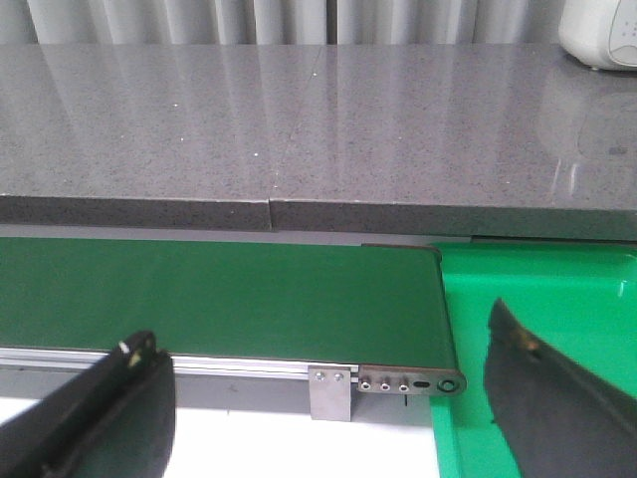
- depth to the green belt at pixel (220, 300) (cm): 44.4
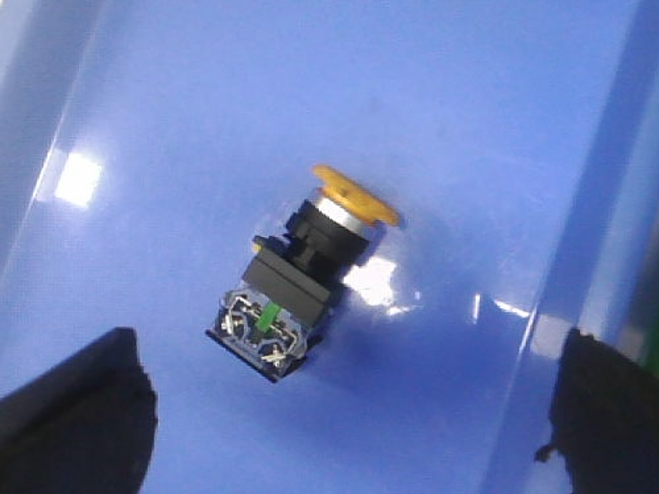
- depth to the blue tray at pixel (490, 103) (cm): 25.6
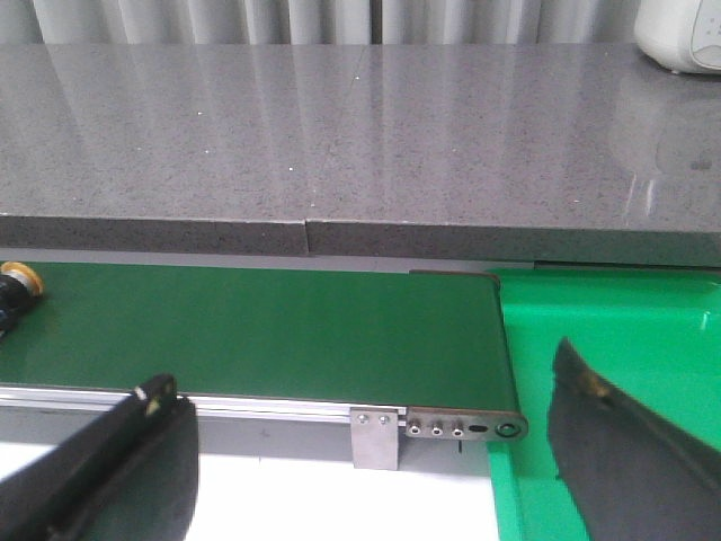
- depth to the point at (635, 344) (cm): 52.0
